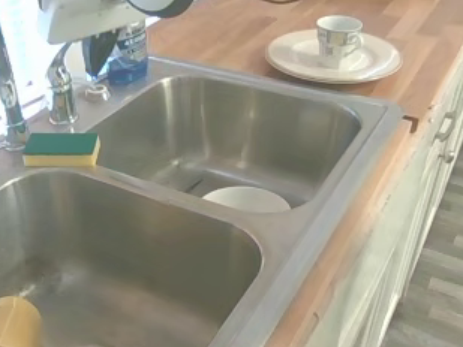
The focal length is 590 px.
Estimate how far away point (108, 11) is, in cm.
79.2
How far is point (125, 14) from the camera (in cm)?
81.6
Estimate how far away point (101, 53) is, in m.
0.859
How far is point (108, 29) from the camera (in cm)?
82.0
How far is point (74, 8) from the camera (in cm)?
75.3
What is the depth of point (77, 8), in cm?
75.7
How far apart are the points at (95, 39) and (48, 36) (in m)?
0.086
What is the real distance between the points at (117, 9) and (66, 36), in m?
0.080
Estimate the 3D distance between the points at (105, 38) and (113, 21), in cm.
3.5
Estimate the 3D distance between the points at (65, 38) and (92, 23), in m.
0.042
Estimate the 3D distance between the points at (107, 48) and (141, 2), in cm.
24.1
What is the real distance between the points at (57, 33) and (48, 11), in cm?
3.6
